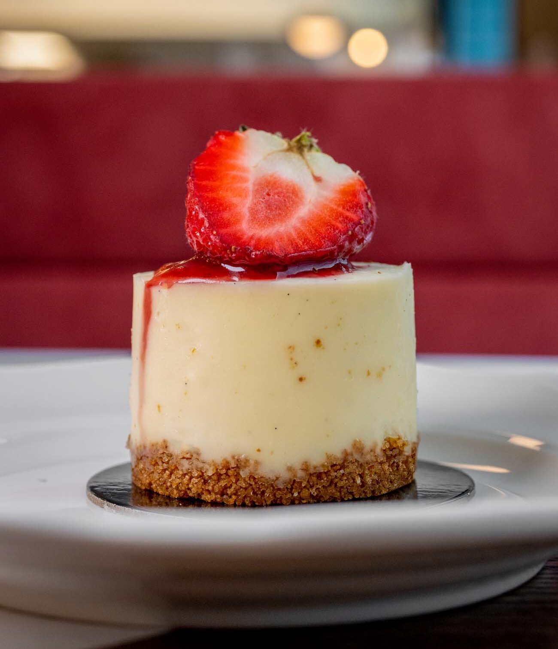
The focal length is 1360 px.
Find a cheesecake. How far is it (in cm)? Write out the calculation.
Pixel: (273, 376)
Edge pixels: (133, 378), (413, 376)
Apparent size = √((413 - 133)² + (378 - 376)²) = 280 px
Real size ≈ 6.1 cm
Depth = focal length · real size / apparent size = 1360 · 6.1 / 280 = 29.6 cm
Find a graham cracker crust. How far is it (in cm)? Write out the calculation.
Pixel: (282, 489)
Edge pixels: (132, 478), (414, 472)
Apparent size = √((414 - 132)² + (478 - 472)²) = 282 px
Real size ≈ 6.2 cm
Depth = focal length · real size / apparent size = 1360 · 6.2 / 282 = 29.9 cm
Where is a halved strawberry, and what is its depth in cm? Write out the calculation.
Pixel: (275, 201)
Edge pixels: (189, 188), (375, 215)
Apparent size = √((375 - 189)² + (215 - 188)²) = 188 px
Real size ≈ 4.1 cm
Depth = focal length · real size / apparent size = 1360 · 4.1 / 188 = 29.7 cm
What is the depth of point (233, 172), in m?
0.298
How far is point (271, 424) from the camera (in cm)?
29.4
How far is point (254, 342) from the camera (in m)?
0.293
